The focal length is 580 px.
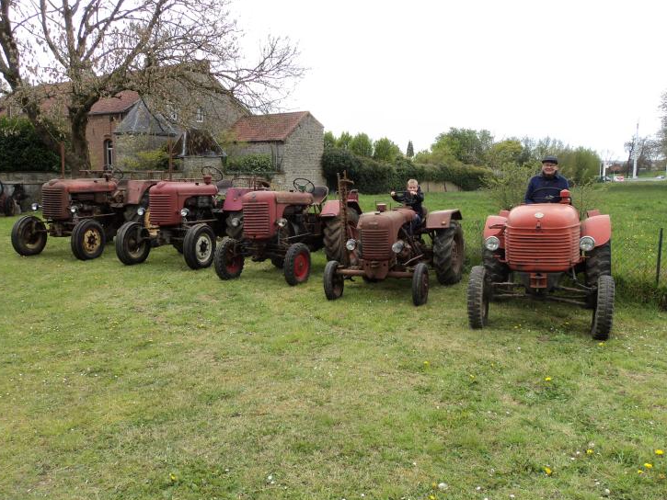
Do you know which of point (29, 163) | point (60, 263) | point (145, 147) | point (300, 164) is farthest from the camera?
point (300, 164)

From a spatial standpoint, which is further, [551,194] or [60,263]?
[60,263]

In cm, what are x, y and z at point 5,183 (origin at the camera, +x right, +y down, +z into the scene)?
(-1138, -231, 1998)

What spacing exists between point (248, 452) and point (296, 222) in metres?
5.75

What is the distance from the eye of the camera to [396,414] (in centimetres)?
378

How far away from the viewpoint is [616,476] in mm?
3053

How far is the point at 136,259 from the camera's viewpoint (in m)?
9.73

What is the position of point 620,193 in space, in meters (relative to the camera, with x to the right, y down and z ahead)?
(15.04, -2.97, 30.47)

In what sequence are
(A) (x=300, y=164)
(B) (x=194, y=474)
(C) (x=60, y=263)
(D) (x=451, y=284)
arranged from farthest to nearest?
(A) (x=300, y=164), (C) (x=60, y=263), (D) (x=451, y=284), (B) (x=194, y=474)

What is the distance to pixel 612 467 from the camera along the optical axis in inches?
123

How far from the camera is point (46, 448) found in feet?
11.3

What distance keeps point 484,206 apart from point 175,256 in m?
9.99

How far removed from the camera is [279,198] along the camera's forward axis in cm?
833

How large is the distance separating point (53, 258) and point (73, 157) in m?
10.8

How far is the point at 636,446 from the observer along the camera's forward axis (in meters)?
3.35

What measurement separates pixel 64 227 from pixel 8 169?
50.0 feet

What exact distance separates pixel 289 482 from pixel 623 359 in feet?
10.4

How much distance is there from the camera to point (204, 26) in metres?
16.8

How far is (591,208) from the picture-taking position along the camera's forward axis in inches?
382

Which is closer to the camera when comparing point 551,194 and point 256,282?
point 551,194

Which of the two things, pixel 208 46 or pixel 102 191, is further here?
pixel 208 46

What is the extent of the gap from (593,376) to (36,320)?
5539mm

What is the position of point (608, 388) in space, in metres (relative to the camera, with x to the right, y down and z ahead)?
(1.99, 1.00, 4.23)
